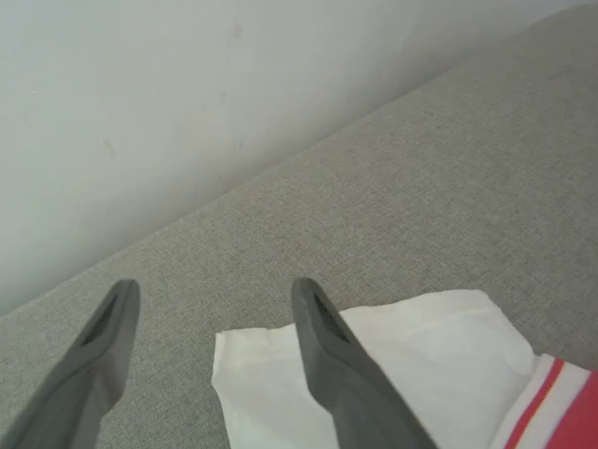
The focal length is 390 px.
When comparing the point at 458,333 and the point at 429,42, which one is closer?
the point at 458,333

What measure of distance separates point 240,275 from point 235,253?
1.7 centimetres

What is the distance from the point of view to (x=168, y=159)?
0.333 metres

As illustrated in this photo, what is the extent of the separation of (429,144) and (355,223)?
0.301ft

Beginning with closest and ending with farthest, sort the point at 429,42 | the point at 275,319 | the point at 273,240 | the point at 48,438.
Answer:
the point at 48,438
the point at 275,319
the point at 273,240
the point at 429,42

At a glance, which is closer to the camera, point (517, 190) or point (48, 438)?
point (48, 438)

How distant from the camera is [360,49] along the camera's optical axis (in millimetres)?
380

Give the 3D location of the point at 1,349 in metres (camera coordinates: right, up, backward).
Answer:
(-0.173, -0.074, -0.202)

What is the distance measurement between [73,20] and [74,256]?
21.2cm

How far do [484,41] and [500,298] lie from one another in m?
0.377

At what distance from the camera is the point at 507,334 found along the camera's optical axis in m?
0.203

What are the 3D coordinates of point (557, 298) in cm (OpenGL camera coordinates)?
(13.0, -3.8, -22.0)

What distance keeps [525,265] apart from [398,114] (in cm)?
14.9

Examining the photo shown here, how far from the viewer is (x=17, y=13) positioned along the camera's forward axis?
195 mm

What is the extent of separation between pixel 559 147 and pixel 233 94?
0.237 meters

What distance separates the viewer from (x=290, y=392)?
18.9 centimetres

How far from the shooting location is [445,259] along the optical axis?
0.770 feet

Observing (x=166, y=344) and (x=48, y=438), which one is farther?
(x=166, y=344)

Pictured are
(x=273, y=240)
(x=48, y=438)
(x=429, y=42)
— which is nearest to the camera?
(x=48, y=438)

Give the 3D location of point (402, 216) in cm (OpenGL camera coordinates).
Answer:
(6.2, 0.5, -25.4)

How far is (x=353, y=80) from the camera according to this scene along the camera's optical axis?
0.404m

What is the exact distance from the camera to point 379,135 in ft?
1.012

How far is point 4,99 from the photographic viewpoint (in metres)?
0.220
